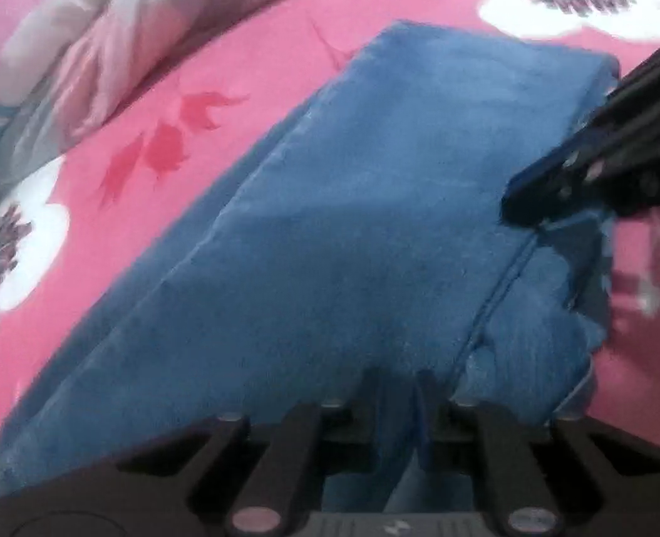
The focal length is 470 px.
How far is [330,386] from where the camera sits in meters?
0.16

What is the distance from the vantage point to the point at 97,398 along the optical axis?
0.17 metres

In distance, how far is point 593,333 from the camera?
15.4 centimetres

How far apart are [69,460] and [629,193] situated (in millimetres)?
213

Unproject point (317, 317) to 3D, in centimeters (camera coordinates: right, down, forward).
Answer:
(-0.5, 1.9, 18.2)

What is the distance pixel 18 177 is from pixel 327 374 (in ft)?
1.35

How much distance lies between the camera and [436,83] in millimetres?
262

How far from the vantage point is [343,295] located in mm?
186

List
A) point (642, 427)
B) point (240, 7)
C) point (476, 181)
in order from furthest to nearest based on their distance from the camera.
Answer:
point (240, 7), point (476, 181), point (642, 427)

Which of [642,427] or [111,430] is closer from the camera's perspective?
[642,427]

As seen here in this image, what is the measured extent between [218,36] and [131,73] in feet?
0.33

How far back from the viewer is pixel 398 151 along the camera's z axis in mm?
232

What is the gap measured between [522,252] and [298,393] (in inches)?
3.96

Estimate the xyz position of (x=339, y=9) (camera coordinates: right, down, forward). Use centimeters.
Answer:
(0.2, -25.3, 41.3)

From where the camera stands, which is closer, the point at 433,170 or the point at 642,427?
the point at 642,427

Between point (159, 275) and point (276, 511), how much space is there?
0.568 feet

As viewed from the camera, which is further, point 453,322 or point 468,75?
point 468,75

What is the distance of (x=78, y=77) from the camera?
37.2 cm

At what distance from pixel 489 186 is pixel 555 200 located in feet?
0.18

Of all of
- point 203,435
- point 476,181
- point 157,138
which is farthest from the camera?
point 157,138

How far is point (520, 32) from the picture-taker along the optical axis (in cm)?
31.9

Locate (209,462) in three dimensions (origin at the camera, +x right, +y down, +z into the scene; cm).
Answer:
(-2.2, 3.3, 7.6)

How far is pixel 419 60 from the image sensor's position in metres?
0.28
